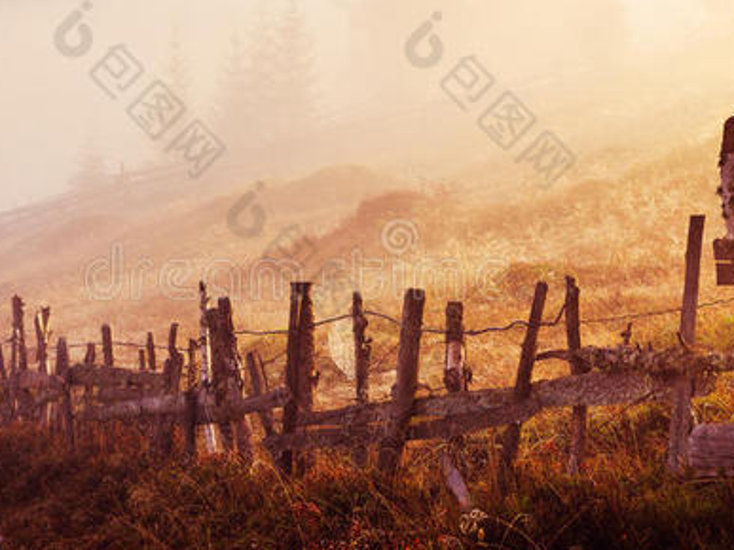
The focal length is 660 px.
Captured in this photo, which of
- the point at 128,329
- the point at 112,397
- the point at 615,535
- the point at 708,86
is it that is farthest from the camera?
the point at 708,86

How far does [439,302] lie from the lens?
63.9ft

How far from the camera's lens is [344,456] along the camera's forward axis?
815cm

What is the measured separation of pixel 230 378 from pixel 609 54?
2546 inches

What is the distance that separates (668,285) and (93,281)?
2964 cm

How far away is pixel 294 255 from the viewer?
110 ft

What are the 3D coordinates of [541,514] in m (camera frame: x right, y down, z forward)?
(1.23, 1.71, 4.93)

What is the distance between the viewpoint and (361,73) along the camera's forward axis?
78.4m

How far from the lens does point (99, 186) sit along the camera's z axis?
6310 cm

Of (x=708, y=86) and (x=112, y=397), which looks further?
(x=708, y=86)

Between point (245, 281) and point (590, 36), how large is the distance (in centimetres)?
4807

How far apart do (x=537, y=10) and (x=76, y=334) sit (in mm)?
56633

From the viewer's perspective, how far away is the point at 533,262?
843 inches

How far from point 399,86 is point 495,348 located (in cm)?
6141

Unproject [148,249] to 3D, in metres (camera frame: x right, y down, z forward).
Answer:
(-13.66, -1.61, 40.49)

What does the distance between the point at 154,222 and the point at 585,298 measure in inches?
1419

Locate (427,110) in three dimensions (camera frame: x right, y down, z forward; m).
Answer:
(5.76, -15.94, 64.86)

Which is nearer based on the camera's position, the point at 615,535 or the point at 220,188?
the point at 615,535

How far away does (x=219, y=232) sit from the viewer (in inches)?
1605

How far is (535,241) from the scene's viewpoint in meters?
25.7

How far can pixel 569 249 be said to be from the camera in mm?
23428

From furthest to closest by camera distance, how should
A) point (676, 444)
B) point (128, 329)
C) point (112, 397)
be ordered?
point (128, 329), point (112, 397), point (676, 444)

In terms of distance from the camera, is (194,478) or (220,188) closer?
(194,478)
